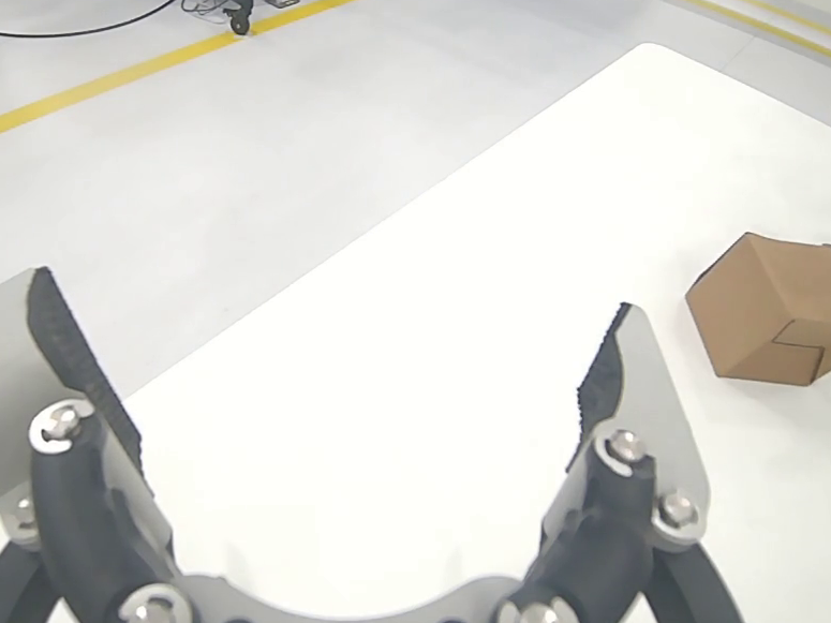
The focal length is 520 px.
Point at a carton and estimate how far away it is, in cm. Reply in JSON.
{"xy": [784, 322], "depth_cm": 33.6}
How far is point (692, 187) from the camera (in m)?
0.544
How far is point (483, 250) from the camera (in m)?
0.453
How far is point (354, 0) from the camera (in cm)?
224.4
